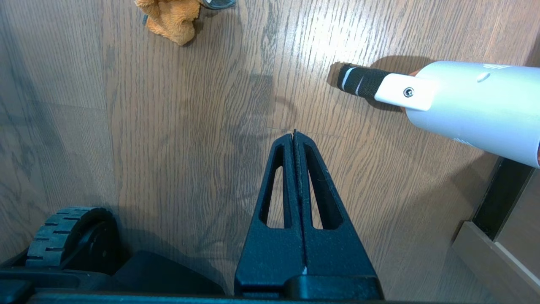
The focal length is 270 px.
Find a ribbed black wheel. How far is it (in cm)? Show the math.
Location: (59, 234)
Opposite edges: (50, 216), (75, 248)
Apparent size = sqrt((75 - 50)^2 + (248 - 216)^2) = 41 px
Real size ≈ 6.1 cm
Distance = focal length * real size / apparent size = 270 * 6.1 / 41 = 40.2 cm
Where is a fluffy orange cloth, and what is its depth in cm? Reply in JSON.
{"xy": [173, 14], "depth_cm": 30.9}
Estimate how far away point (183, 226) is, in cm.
49.2
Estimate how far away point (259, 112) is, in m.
0.41
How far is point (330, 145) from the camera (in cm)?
42.7
